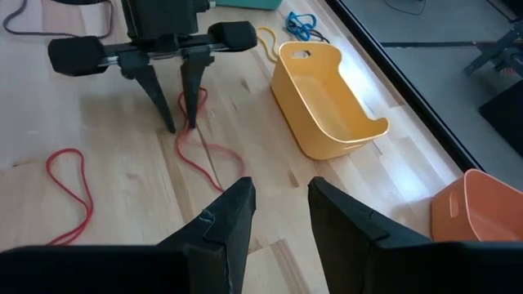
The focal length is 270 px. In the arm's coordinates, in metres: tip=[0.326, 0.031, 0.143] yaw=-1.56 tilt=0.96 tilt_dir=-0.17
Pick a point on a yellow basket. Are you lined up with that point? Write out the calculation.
Yellow basket: at (333, 127)
Where the gripper would land if lowered straight down: (227, 258)
Error right in the picture ≈ 0.132 m
Error up in the picture ≈ 0.173 m
Picture right, in the arm's axes = (cos(yaw), sin(yaw)) = (cos(-1.56), sin(-1.56)) = (0.011, -1.000)
Picture up, in the arm's axes = (-sin(yaw), cos(yaw)) = (1.000, 0.011)
Move = error right * picture right + error up * picture up = 0.132 * (0.011, -1.000) + 0.173 * (1.000, 0.011) = (0.174, -0.130) m
Goal = tip + move = (0.326, 0.031) + (0.174, -0.130) = (0.500, -0.099) m
Length of the move = sqrt(0.174^2 + (-0.130)^2) = 0.217 m
Lined up (within 0.02 m)? 0.217 >= 0.02, so no
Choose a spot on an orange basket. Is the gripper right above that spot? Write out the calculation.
Orange basket: at (476, 209)
Where the gripper would land if lowered straight down: (227, 258)
Error right in the picture ≈ 0.326 m
Error up in the picture ≈ 0.073 m
Picture right, in the arm's axes = (cos(yaw), sin(yaw)) = (cos(-1.56), sin(-1.56)) = (0.011, -1.000)
Picture up, in the arm's axes = (-sin(yaw), cos(yaw)) = (1.000, 0.011)
Move = error right * picture right + error up * picture up = 0.326 * (0.011, -1.000) + 0.073 * (1.000, 0.011) = (0.077, -0.325) m
Goal = tip + move = (0.326, 0.031) + (0.077, -0.325) = (0.403, -0.294) m
Length of the move = sqrt(0.077^2 + (-0.325)^2) = 0.334 m
Lined up (within 0.02 m)? 0.334 >= 0.02, so no
